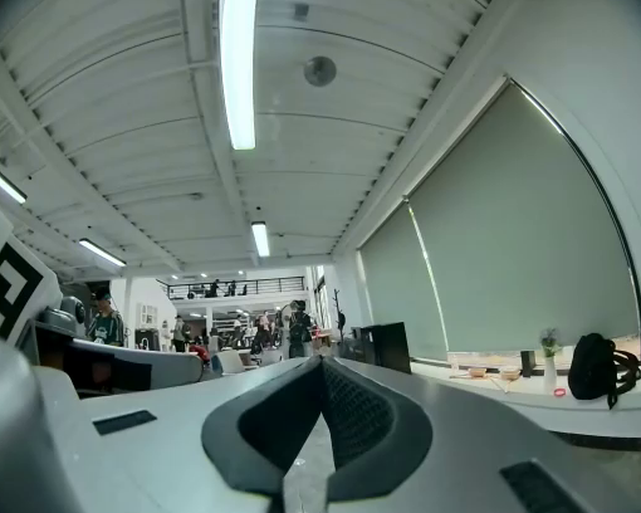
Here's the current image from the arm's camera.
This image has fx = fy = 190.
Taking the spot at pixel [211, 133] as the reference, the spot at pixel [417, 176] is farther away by 2.0 feet.
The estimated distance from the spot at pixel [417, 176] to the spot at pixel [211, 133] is 6.8 feet.
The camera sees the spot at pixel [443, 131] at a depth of 4.7 feet.
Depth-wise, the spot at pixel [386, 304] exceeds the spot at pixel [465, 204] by 4.7 feet.
